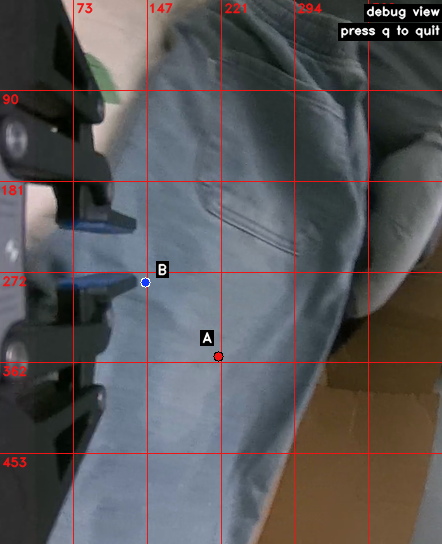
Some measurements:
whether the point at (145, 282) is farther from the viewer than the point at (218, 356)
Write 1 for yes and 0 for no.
0
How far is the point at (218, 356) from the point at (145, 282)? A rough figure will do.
10 centimetres
